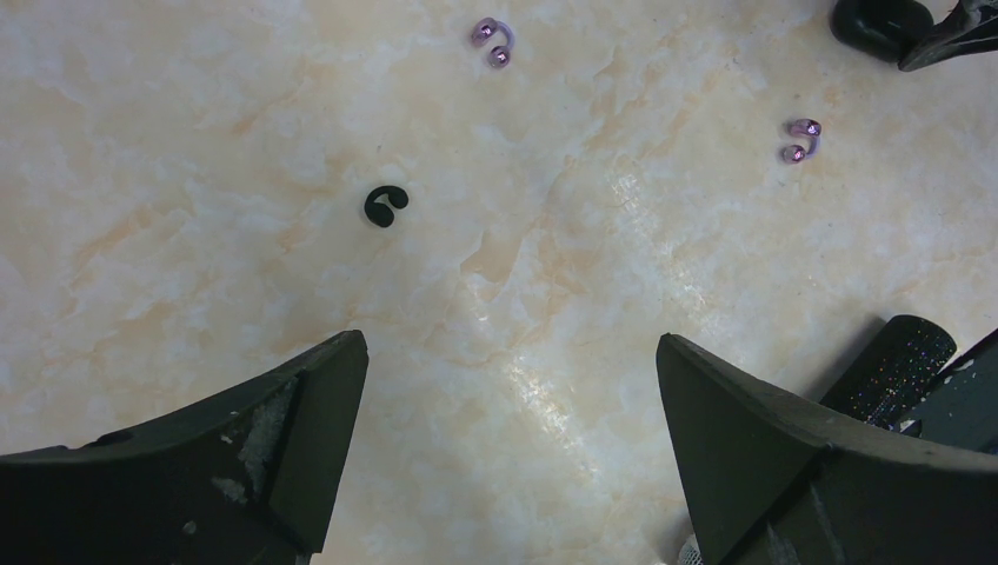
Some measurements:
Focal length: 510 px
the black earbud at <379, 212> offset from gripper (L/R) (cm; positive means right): -8
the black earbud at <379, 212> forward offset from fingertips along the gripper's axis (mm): 149
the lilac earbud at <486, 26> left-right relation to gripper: left
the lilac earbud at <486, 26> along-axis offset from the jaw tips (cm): 24
